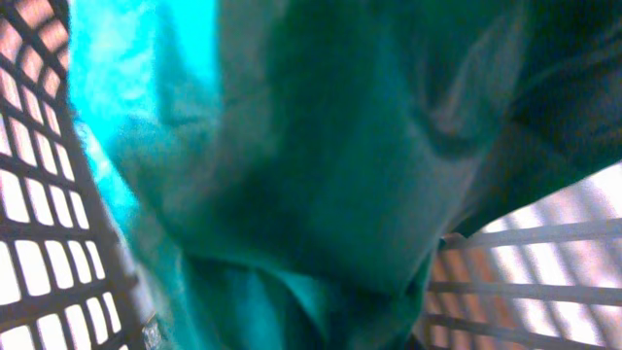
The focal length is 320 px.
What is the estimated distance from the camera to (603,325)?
0.179 meters

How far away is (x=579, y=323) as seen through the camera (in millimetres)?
188

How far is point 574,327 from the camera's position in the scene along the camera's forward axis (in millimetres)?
190

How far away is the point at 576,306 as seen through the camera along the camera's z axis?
0.620 feet

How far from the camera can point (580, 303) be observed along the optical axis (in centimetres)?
18.8

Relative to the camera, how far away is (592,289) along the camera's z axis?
0.599 ft
